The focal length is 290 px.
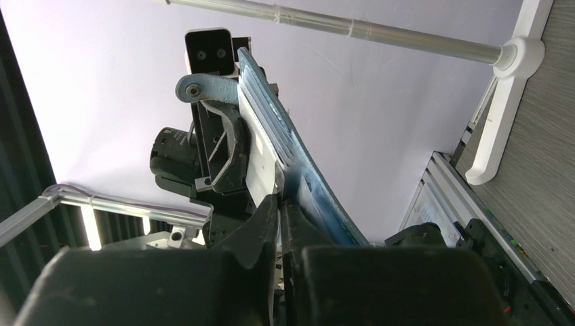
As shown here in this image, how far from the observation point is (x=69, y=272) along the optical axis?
1.27 inches

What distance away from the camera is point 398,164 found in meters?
0.667

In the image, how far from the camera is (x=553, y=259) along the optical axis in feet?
1.061

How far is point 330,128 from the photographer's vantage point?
63.8cm

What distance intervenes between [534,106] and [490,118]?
5.6 centimetres

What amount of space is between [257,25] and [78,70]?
1.291ft

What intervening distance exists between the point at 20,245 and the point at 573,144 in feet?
9.574

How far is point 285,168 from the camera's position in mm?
131

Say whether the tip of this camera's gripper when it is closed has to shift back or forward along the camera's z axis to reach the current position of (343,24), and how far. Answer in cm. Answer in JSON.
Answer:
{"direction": "forward", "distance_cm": 24.5}

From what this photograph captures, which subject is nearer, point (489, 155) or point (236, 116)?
point (236, 116)

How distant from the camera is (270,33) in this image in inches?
21.81

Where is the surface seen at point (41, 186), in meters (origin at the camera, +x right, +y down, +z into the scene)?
(-1.759, 0.143, 2.100)

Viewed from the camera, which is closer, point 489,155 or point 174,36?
point 489,155

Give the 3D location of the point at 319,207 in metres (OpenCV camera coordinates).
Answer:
(0.014, 0.016, 0.116)

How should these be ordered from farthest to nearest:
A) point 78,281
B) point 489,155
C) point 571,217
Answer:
point 489,155 → point 571,217 → point 78,281

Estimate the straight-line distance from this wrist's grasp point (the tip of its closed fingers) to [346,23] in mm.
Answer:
335

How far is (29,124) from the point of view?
1.924 meters

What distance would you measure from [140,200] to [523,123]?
2.695ft

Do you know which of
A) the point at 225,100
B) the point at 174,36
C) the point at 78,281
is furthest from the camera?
the point at 174,36

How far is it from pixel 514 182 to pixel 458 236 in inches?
5.26

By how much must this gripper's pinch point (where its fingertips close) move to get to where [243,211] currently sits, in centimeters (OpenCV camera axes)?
(-4.2, 3.2, 18.1)

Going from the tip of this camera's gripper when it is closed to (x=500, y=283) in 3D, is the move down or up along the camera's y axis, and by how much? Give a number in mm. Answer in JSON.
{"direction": "down", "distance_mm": 127}

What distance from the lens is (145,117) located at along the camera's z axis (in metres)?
0.654

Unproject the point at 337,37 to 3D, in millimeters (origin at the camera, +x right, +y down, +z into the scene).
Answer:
(100, -242, 546)

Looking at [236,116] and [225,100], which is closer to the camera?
[236,116]

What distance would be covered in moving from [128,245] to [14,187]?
73.05 inches

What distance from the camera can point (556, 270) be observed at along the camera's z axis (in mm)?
318
